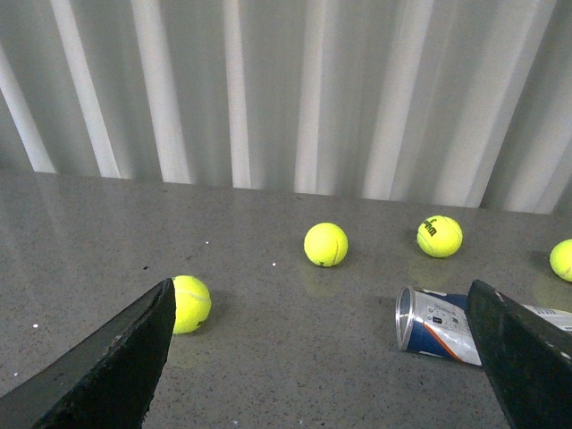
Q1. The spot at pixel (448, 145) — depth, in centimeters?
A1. I'd say 69.7cm.

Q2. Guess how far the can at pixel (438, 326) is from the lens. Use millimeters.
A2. 397mm, roughly.

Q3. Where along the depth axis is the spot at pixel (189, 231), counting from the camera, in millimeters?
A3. It's about 620mm away.

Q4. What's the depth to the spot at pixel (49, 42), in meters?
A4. Its depth is about 0.668m.

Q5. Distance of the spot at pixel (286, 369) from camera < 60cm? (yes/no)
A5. Yes.

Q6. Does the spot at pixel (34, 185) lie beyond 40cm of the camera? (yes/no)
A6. Yes.

